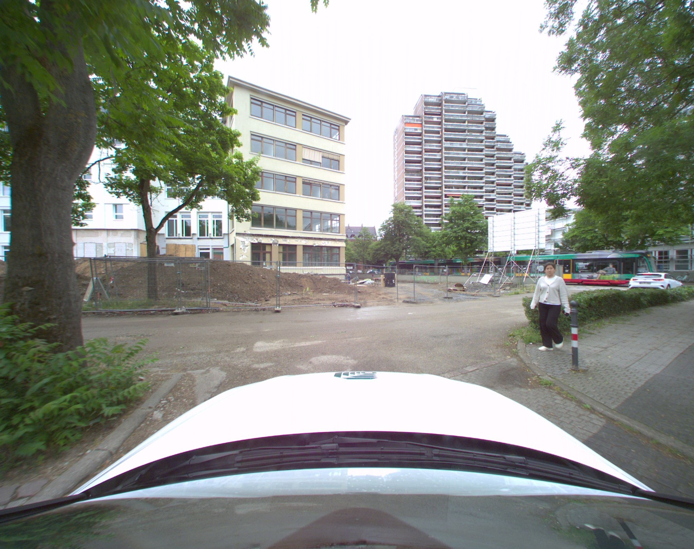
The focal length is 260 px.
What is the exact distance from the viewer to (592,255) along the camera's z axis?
26324 millimetres

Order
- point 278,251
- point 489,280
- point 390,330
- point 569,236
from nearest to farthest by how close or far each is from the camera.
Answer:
point 390,330
point 489,280
point 278,251
point 569,236

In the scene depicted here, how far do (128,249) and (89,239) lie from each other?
4.13 meters

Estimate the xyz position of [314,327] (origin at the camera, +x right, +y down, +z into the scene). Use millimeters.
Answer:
(-1094, 1553, 7515)

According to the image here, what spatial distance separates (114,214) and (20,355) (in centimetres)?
3537

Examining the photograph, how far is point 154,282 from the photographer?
1043 cm

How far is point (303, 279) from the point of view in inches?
801

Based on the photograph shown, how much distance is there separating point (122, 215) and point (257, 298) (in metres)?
25.2

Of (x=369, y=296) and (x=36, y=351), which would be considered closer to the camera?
(x=36, y=351)

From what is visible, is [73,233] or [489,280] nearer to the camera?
[73,233]

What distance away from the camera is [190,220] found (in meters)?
31.8

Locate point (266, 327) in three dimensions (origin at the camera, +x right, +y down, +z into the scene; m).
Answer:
(-2.45, 1.55, 7.47)

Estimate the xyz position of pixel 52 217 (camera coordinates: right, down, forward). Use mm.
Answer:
(-3154, -578, 2732)

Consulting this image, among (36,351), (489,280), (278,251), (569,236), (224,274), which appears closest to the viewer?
(36,351)

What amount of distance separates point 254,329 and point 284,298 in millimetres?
7230

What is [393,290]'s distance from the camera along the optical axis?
21.7 meters

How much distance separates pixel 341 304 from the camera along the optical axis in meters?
12.1

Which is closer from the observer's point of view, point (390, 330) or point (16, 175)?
point (16, 175)

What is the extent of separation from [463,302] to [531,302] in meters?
8.60

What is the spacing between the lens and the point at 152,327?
292 inches

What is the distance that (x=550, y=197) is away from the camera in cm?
722

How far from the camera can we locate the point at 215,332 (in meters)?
6.80

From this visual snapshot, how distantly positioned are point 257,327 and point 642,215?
15850mm
